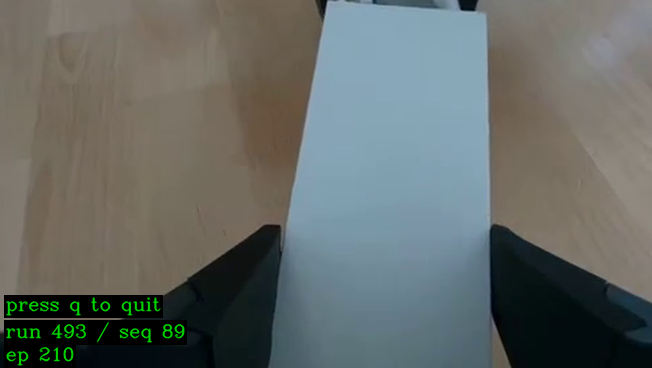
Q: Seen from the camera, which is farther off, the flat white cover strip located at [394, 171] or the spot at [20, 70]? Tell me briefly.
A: The spot at [20, 70] is further.
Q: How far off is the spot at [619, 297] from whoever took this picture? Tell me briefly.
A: I'd say 6.8 centimetres.
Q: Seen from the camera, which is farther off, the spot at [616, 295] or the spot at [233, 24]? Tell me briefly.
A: The more distant is the spot at [233, 24].
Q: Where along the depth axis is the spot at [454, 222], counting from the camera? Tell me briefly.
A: That's 10.4 centimetres.
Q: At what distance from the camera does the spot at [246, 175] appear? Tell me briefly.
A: Looks like 17.0 centimetres.
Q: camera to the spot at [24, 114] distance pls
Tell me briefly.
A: Depth: 19.4 centimetres.
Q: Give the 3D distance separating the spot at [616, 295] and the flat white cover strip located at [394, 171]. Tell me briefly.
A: It comes to 5.5 centimetres.
